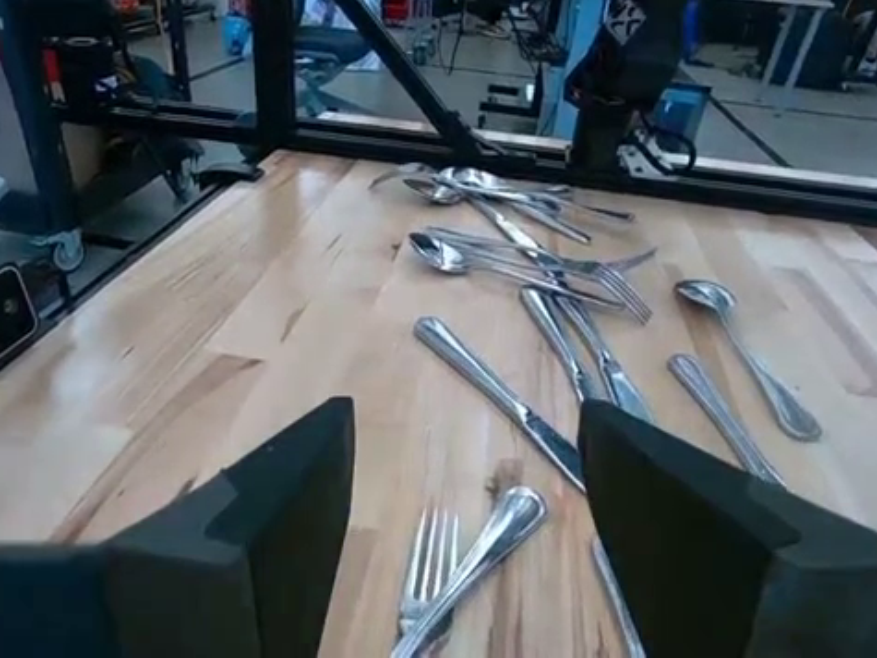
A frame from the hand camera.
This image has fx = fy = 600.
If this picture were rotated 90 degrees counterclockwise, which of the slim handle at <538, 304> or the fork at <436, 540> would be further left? the slim handle
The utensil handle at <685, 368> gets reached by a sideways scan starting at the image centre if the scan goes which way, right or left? right
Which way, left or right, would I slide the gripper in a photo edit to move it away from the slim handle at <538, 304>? left
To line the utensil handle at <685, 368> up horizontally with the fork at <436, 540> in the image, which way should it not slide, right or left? right
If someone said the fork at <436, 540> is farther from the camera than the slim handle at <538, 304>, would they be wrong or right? wrong
